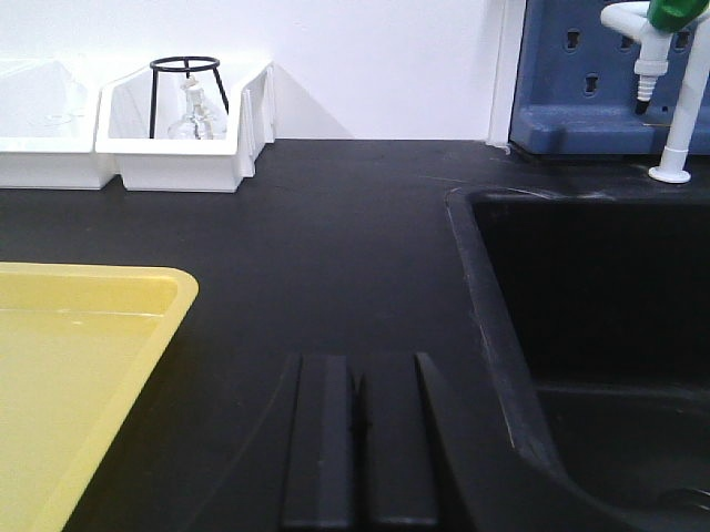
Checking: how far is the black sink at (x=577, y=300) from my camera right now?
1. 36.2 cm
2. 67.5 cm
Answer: 2.
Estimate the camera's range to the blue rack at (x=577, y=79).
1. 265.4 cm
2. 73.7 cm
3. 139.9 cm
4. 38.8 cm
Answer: 2.
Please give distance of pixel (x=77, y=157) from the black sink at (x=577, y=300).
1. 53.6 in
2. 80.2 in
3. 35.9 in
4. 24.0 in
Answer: 4.
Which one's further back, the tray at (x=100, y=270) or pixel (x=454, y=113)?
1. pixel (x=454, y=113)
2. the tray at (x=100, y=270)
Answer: 1.
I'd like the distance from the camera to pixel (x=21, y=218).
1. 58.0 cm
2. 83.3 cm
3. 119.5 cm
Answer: 1.
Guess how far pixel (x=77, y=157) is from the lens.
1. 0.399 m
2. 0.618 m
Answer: 2.
